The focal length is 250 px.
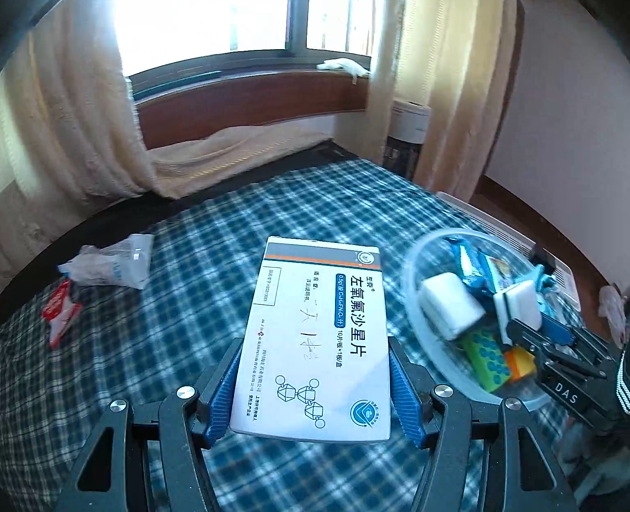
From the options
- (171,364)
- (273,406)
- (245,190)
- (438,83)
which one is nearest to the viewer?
(273,406)

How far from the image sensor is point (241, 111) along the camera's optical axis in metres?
0.416

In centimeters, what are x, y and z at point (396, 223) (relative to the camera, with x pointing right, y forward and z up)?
(10.9, 32.7, 4.5)

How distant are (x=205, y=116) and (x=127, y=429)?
0.467m

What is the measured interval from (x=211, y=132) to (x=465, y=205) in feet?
2.253

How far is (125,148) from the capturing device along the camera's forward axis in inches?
9.71

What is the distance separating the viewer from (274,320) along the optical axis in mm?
106

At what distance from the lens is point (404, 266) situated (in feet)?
0.758

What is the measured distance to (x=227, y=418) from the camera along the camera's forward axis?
0.251 feet

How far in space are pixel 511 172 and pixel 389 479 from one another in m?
2.721

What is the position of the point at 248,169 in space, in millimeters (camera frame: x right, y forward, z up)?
(-117, 418, 155)

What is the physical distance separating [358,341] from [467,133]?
1125mm

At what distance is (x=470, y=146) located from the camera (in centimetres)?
87.5

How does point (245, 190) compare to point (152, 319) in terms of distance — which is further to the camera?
point (245, 190)

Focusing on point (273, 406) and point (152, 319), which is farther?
point (152, 319)

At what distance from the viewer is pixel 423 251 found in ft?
0.841

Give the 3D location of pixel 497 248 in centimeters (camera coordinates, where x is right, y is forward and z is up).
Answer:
(24.3, 27.4, 1.5)

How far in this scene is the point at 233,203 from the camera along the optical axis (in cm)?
34.9

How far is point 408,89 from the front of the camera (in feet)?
1.800

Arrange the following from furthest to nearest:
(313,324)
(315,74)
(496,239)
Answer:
1. (315,74)
2. (496,239)
3. (313,324)

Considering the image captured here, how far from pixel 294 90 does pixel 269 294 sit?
512mm

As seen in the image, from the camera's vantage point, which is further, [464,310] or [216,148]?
[216,148]

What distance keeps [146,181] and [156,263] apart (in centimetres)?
13.8
